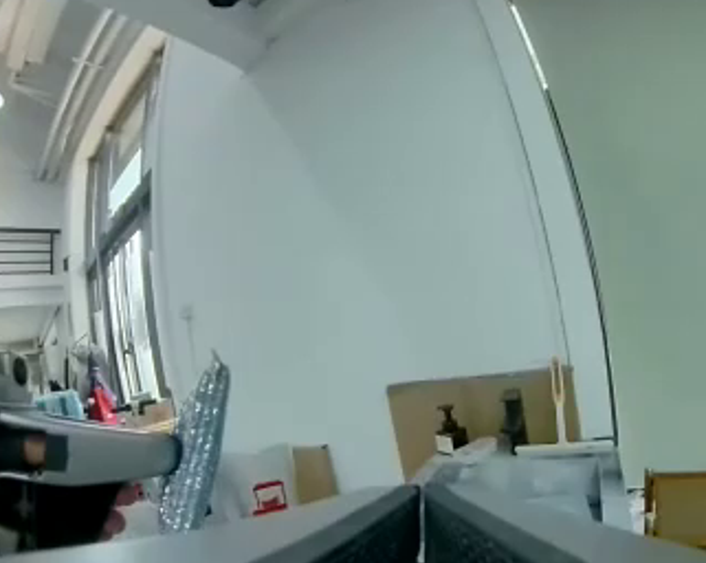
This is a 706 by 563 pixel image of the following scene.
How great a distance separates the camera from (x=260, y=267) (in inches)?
61.13

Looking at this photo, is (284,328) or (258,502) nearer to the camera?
(258,502)

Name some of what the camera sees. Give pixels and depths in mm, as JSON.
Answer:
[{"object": "scrubber", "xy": [194, 443], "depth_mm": 165}]

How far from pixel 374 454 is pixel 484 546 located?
122.2 centimetres

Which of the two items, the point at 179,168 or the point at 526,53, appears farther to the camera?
the point at 179,168

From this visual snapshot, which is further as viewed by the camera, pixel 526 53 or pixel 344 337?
pixel 344 337

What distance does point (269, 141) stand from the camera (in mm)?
1571

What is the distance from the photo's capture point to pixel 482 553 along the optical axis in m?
0.060

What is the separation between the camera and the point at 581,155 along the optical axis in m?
0.869

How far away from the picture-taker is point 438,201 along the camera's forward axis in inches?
40.56

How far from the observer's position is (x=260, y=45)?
5.416ft

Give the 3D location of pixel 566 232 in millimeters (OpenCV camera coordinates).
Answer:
(556, -149, 766)

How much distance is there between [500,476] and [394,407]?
45.0 cm

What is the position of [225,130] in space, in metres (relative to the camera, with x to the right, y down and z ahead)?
(-0.724, -0.836, 1.828)

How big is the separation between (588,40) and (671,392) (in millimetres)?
1225

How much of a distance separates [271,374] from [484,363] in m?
0.983

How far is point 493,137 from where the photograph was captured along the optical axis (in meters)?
0.929

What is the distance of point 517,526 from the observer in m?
0.060
